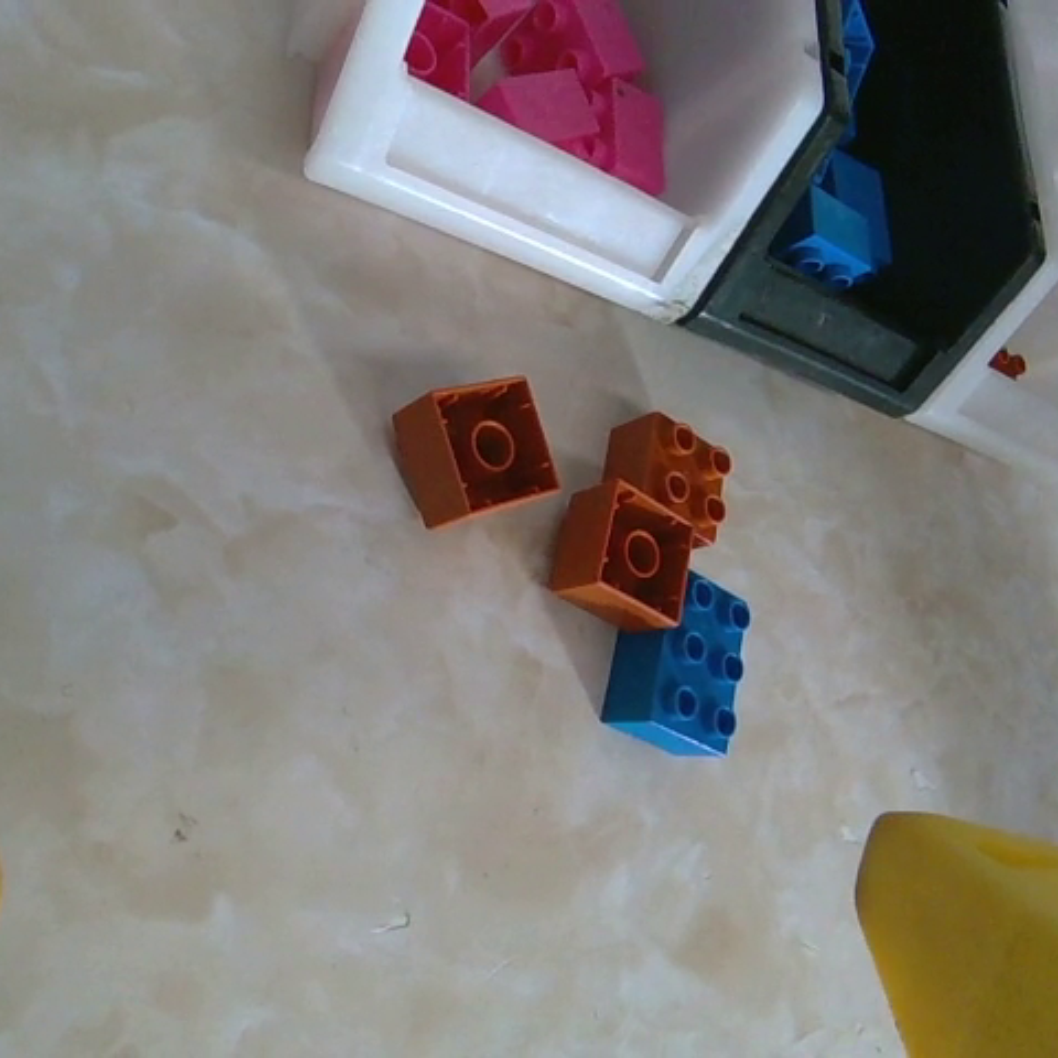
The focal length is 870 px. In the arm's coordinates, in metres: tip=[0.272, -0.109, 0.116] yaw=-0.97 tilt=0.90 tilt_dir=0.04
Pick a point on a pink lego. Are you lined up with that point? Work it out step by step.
Pink lego: pixel (569, 34)
Going straight down, the gripper lands at: (143, 814)
Offset right in the image ≈ 0.094 m
Offset up in the image ≈ 0.218 m
Image right, in the arm's axes = (cos(yaw), sin(yaw)) = (cos(-0.97), sin(-0.97)) = (0.565, -0.825)
Image up, in the arm's axes = (-sin(yaw), cos(yaw)) = (0.825, 0.565)
Move = offset right · image right + offset up · image up = 0.094 · (0.565, -0.825) + 0.218 · (0.825, 0.565) = (0.233, 0.046) m
Goal = tip + move = (0.272, -0.109) + (0.233, 0.046) = (0.505, -0.063) m
Distance to move = √(0.233² + 0.046²) = 0.237 m
Lined up (within 0.02 m)? 0.237 ≥ 0.02, so no
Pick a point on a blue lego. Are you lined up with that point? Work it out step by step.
Blue lego: pixel (677, 677)
Going straight down, the gripper lands at: (143, 814)
Offset right in the image ≈ 0.137 m
Offset up in the image ≈ 0.034 m
Image right, in the arm's axes = (cos(yaw), sin(yaw)) = (cos(-0.97), sin(-0.97)) = (0.565, -0.825)
Image up, in the arm's axes = (-sin(yaw), cos(yaw)) = (0.825, 0.565)
Move = offset right · image right + offset up · image up = 0.137 · (0.565, -0.825) + 0.034 · (0.825, 0.565) = (0.105, -0.094) m
Goal = tip + move = (0.272, -0.109) + (0.105, -0.094) = (0.377, -0.203) m
Distance to move = √(0.105² + (-0.094)²) = 0.141 m
Lined up (within 0.02 m)? 0.141 ≥ 0.02, so no
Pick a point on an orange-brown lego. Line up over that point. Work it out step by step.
Orange-brown lego: pixel (470, 441)
Going straight down, the gripper lands at: (143, 814)
Offset right in the image ≈ 0.064 m
Offset up in the image ≈ 0.087 m
Image right, in the arm's axes = (cos(yaw), sin(yaw)) = (cos(-0.97), sin(-0.97)) = (0.565, -0.825)
Image up, in the arm's axes = (-sin(yaw), cos(yaw)) = (0.825, 0.565)
Move = offset right · image right + offset up · image up = 0.064 · (0.565, -0.825) + 0.087 · (0.825, 0.565) = (0.108, -0.004) m
Goal = tip + move = (0.272, -0.109) + (0.108, -0.004) = (0.380, -0.113) m
Distance to move = √(0.108² + (-0.004)²) = 0.108 m
Lined up already (within 0.02 m)? 0.108 ≥ 0.02, so no
